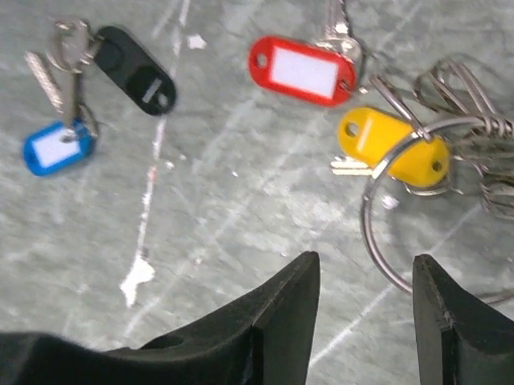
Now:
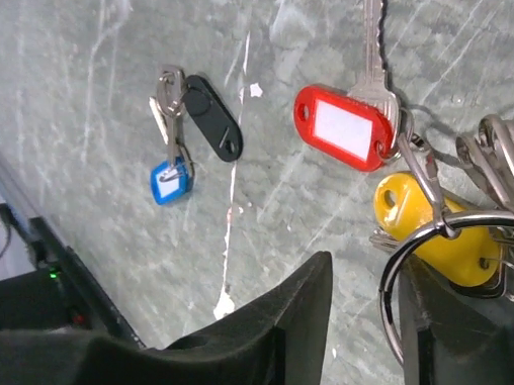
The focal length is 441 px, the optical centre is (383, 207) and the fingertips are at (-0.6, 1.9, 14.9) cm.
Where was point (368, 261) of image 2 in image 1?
[326, 188]
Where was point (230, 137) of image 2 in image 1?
[159, 90]
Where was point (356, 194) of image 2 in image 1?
[314, 130]
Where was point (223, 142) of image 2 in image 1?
[149, 96]
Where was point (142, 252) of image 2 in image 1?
out of view
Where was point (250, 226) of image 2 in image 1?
[182, 180]
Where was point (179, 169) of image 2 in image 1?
[79, 130]
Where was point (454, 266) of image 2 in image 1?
[413, 173]
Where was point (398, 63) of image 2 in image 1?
[358, 17]
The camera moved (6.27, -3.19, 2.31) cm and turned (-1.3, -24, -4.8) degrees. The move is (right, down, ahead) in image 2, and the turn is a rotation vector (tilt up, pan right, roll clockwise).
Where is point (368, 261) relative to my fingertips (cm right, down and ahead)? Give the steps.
In image 1: (326, 188)
Lens distortion: small
Corrected for the turn = (326, 188) rotated by (1.3, 24, 4.8) degrees = (517, 180)
Disparity in x = 517 - 368 = 149 px
Pixels from centre = 517 - 383 = 134 px
Depth = (focal length × move right - pixels from centre × move ahead) / disparity = (441 × 6.27 - 134 × 2.31) / 149 = (2765.07 - 309.54) / 149 = 2455.53 / 149 = 16.5 cm
Right of the camera = (x - centre x) × depth / focal length = (368 - 383) × 16.5 / 441 = -0.6 cm
Down from the camera = (y - centre y) × depth / focal length = (261 - 207) × 16.5 / 441 = 2.0 cm
Offset = (right, down, depth) - fingertips = (-0.6, 2.0, 16.5) - (-0.6, 1.9, 14.9) = (0.0, 0.1, 1.6) cm
Between the fingers? maybe
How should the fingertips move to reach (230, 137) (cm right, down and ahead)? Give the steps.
In image 1: (159, 90)
Lens distortion: small
Corrected for the turn = (159, 90) rotated by (1.3, 24, 4.8) degrees = (369, 83)
Disparity in x = 369 - 230 = 139 px
Pixels from centre = 369 - 383 = -14 px
Depth = (focal length × move right - pixels from centre × move ahead) / disparity = (441 × 6.27 - (-14) × 2.31) / 139 = (2765.07 - (-32.34)) / 139 = 2797.41 / 139 = 20.1 cm
Right of the camera = (x - centre x) × depth / focal length = (230 - 383) × 20.1 / 441 = -7.0 cm
Down from the camera = (y - centre y) × depth / focal length = (137 - 207) × 20.1 / 441 = -3.2 cm
Offset = (right, down, depth) - fingertips = (-7.0, -3.2, 20.1) - (-0.6, 1.9, 14.9) = (-6.4, -5.1, 5.2) cm
Between the fingers? no
